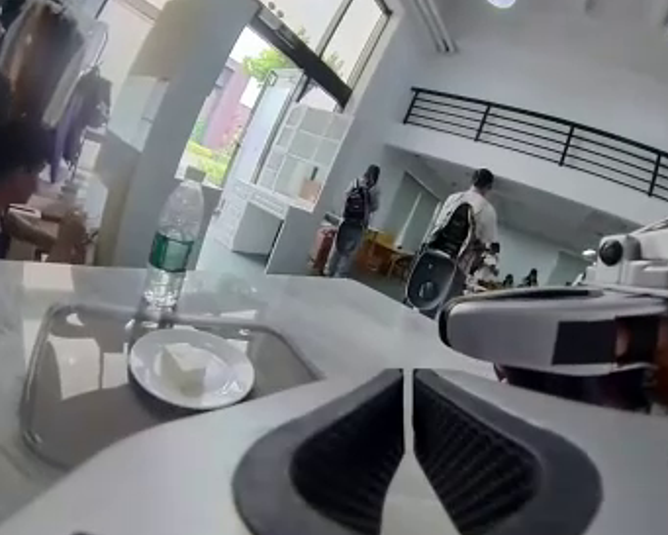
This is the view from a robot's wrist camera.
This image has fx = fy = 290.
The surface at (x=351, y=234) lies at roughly 3.31 m from the camera.
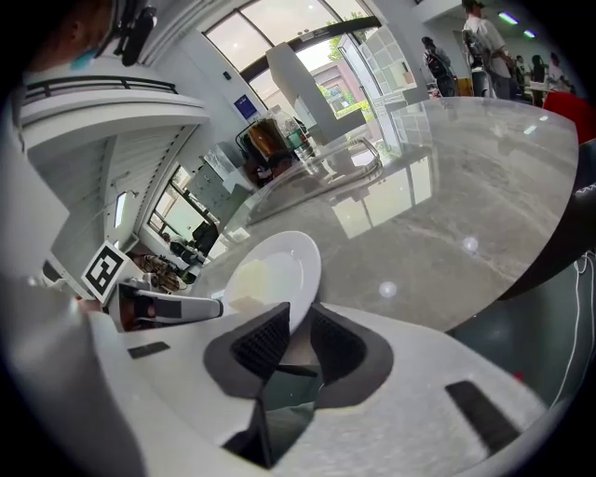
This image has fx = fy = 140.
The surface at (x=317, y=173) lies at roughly 0.34 m from the camera.
